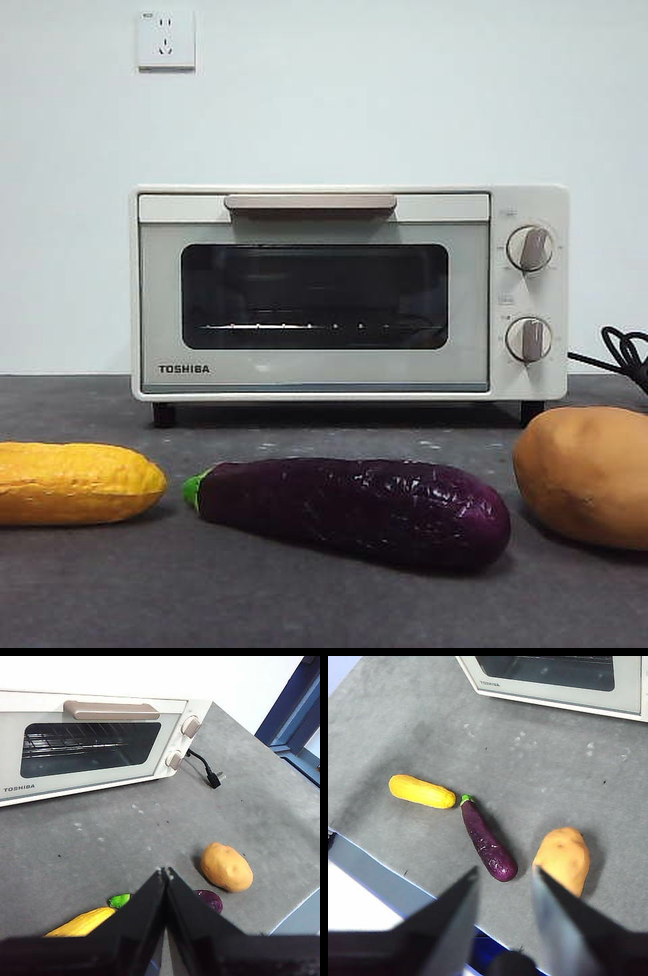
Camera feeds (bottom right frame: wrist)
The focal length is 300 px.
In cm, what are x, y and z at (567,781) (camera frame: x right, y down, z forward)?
(11.8, -5.1, 43.8)

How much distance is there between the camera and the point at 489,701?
1.891ft

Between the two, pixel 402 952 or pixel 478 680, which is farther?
pixel 478 680

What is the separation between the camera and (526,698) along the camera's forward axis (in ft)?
1.627

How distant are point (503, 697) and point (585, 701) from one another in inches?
6.18

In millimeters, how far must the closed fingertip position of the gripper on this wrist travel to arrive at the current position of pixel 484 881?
299

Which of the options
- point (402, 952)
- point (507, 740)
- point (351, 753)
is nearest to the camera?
point (402, 952)

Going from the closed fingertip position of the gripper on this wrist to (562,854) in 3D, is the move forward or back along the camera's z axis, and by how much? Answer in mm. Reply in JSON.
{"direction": "forward", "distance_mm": 204}

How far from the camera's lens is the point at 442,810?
51.0 centimetres

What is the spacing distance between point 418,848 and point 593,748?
315 mm

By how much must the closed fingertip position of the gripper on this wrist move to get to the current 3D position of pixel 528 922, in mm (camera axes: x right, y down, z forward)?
(42, 109, 244)

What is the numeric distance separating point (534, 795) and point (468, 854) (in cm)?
13.2

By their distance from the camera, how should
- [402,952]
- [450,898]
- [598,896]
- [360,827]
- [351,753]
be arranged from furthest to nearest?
[351,753] > [360,827] > [598,896] > [450,898] > [402,952]

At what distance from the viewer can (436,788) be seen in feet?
1.619

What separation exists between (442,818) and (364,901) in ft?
0.597

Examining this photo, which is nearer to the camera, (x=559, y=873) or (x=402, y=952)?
(x=402, y=952)

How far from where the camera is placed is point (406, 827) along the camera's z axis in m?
0.526

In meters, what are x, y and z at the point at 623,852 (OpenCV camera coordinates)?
(0.167, 0.046, 0.364)

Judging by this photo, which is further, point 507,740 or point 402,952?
point 507,740

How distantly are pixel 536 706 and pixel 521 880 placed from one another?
30.5 cm

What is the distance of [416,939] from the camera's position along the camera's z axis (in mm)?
60

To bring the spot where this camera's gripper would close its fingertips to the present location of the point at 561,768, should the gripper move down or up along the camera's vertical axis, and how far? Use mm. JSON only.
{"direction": "up", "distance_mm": 98}

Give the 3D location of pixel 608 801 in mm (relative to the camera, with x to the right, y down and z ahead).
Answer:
(164, -19, 399)

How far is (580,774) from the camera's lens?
43.4cm

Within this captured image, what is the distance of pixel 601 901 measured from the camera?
1.157ft

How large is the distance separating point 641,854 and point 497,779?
9.57 inches

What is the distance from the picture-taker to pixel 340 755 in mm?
694
